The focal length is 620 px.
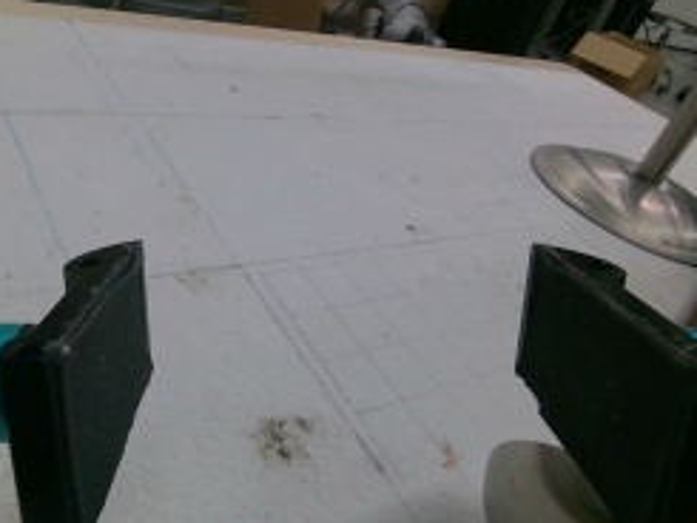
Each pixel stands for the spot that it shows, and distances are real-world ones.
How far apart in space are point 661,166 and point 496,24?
5.599 feet

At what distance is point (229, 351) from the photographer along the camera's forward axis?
0.682 feet

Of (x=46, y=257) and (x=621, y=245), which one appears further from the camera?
(x=621, y=245)

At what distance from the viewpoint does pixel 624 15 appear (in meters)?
3.64

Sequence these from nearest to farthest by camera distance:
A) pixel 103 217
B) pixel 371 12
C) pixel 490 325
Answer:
pixel 103 217, pixel 490 325, pixel 371 12

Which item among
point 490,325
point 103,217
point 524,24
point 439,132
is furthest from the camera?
point 524,24

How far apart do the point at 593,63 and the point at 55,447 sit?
321.2cm

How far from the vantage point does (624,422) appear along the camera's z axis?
0.272ft

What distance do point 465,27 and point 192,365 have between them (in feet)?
10.78

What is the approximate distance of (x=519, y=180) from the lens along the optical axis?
418 mm

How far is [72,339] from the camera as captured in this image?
68mm

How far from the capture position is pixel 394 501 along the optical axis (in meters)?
0.18

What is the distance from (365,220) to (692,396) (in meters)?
0.24

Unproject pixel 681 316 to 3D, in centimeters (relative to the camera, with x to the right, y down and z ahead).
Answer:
(17.1, 2.9, 34.2)

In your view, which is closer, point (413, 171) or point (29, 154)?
point (29, 154)

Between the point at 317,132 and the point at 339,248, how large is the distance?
120 millimetres

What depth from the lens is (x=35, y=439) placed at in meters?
0.07

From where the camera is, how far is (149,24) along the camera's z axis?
43.2cm

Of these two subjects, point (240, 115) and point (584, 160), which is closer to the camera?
point (240, 115)

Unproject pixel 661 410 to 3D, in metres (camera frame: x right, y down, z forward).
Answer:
(0.036, 0.017, 0.076)

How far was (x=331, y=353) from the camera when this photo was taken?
0.736ft

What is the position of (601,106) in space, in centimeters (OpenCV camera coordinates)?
(25.5, -15.8, 65.9)
